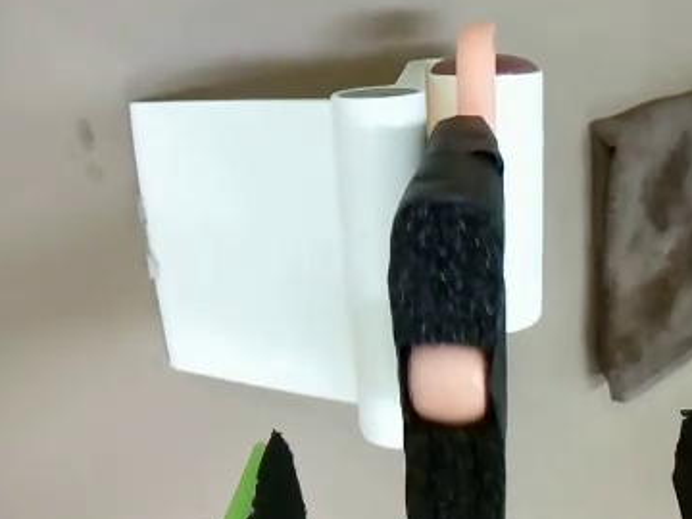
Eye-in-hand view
Is point (646, 122) farther from the camera than point (410, 481), or is it the other way around? Reply in plain English. -> Farther: point (646, 122)
Who is nearer to the camera, point (337, 231) or point (650, 243)? Reply in plain English. -> Point (337, 231), by the look of it.
For this image, determine the depth of point (610, 12). Reply in plain English. -> I'd say 12.7 in.
Distance of point (671, 0) from the lens? Reply in plain English. -> It's roughly 13.4 in from the lens.
How far off is point (666, 58) from whoever took this picture? Reply in plain English. -> 13.8 in, roughly.
Measure how far point (671, 0) and point (610, 12) are from each other. Reply in plain English. -> Best guess: 2.1 in.
